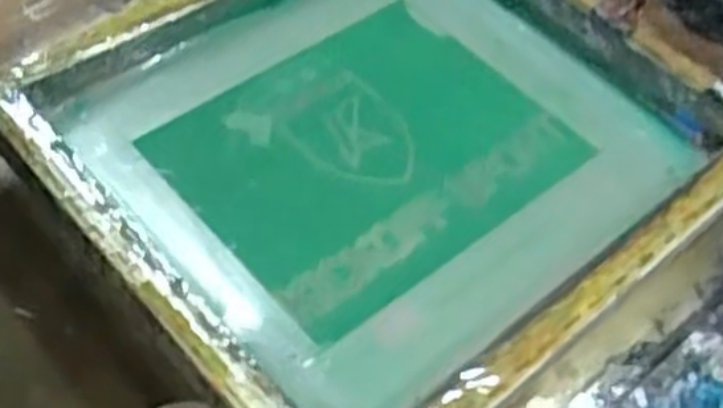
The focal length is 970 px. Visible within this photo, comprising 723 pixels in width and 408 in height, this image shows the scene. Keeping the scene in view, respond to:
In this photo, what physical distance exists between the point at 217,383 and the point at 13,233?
0.223 m

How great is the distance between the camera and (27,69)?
0.682 metres

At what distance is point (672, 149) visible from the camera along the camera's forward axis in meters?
0.830

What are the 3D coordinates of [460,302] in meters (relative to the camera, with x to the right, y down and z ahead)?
(0.068, 0.069, 0.711)

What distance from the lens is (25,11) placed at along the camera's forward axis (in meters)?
0.842

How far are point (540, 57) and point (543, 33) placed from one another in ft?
0.100

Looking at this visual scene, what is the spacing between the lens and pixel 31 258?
69.2 centimetres

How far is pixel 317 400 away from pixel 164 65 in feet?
1.028

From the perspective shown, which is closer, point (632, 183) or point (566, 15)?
point (632, 183)

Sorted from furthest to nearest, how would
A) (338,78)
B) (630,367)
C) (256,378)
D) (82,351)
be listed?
(338,78), (630,367), (82,351), (256,378)

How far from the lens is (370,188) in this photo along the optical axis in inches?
29.74

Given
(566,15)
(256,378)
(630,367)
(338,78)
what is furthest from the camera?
(566,15)

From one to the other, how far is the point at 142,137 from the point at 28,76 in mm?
99

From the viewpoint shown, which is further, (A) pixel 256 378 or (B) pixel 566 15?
(B) pixel 566 15

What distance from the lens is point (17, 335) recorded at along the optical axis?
2.234 ft

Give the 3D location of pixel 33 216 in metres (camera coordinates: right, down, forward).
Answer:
(-0.242, 0.010, 0.696)

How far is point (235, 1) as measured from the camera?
32.31 inches

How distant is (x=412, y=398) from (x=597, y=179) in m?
0.254

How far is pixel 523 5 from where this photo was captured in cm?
93.4

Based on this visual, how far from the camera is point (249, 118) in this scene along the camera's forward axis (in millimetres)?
758

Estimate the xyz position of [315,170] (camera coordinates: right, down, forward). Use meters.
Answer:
(-0.036, -0.026, 0.749)

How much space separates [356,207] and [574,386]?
19.5cm
